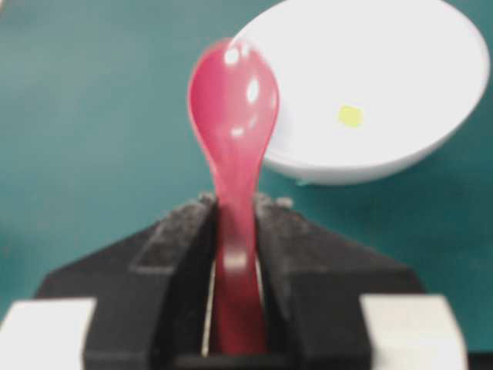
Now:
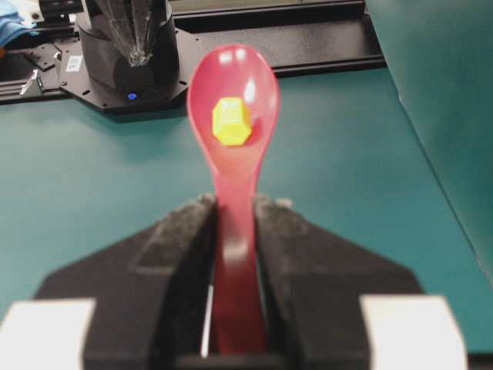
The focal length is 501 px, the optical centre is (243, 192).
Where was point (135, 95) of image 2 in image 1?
out of view
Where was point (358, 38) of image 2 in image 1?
out of view
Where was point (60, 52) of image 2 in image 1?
out of view
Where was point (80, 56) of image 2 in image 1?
out of view
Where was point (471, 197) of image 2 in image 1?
out of view
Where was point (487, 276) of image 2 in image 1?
out of view
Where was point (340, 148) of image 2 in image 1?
out of view
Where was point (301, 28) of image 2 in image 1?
out of view
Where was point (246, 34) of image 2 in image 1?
out of view
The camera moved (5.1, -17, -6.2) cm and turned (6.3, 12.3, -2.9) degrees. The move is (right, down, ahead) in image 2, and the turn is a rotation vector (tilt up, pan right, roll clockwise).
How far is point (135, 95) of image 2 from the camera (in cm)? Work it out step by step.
In image 1: out of view, so can't triangulate
Depth by eye ≈ 64.7 cm
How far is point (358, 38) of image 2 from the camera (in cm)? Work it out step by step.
In image 1: out of view, so can't triangulate
Depth by eye ≈ 77.1 cm
